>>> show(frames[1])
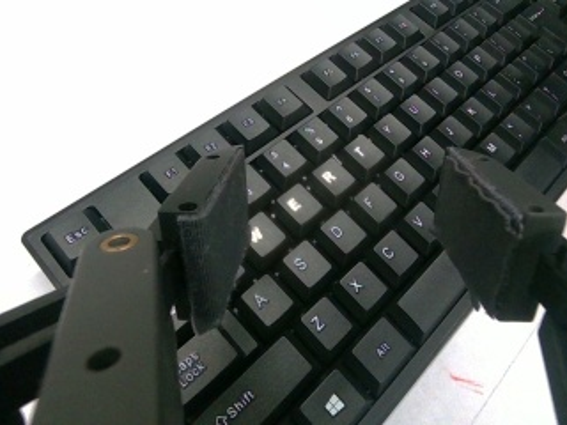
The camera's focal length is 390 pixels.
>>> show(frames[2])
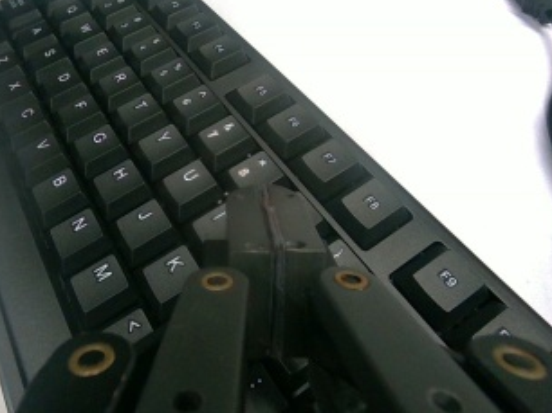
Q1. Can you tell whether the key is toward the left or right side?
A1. Left

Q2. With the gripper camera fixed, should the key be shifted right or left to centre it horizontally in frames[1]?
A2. Left

